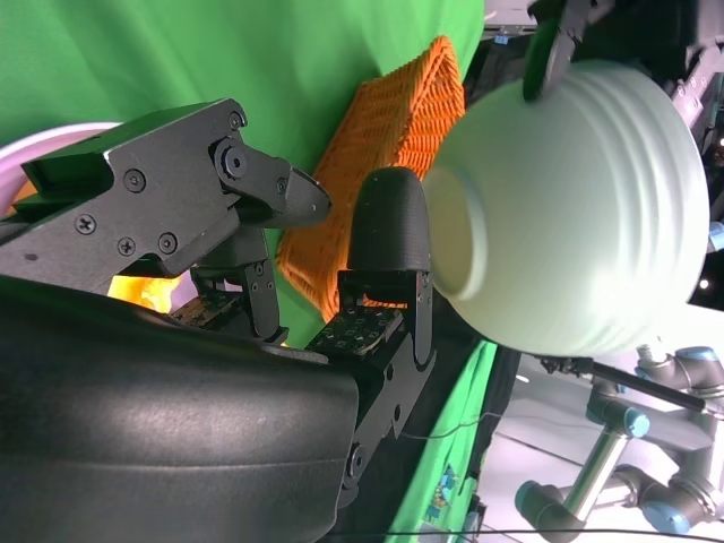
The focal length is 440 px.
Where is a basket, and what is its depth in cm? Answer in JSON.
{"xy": [401, 115], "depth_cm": 35.5}
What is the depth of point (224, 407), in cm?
7.2
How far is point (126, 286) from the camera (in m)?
0.247
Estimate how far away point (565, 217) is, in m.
0.218
